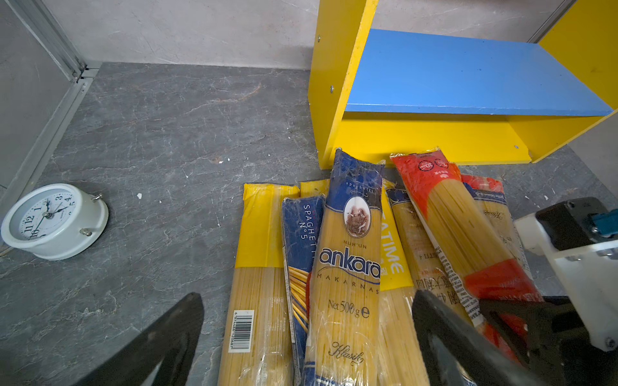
fingertips to the clock @ x=53, y=221 along approach axis	16.5 cm
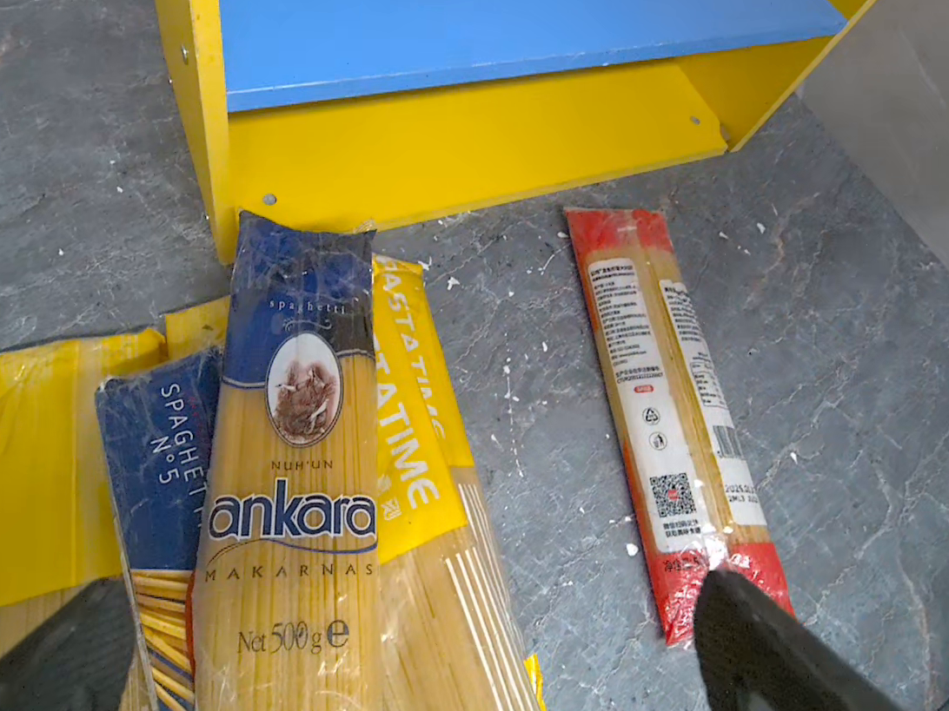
fingertips to the yellow Pastatime bag @ x=422, y=438 along approach axis	18.4 cm
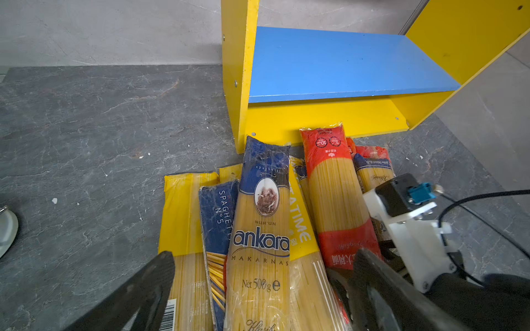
fingertips to the Ankara bag @ x=258, y=243 along approach axis	10.3 cm
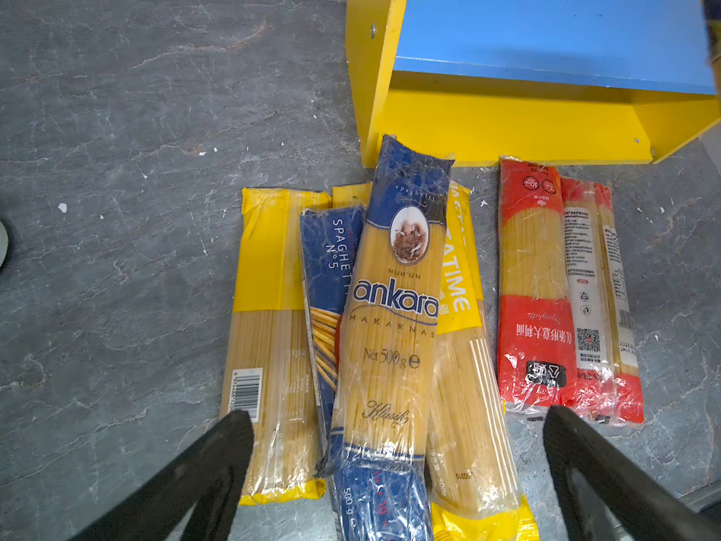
fingertips to the Ankara bag @ x=391, y=328 along approach axis	13.0 cm
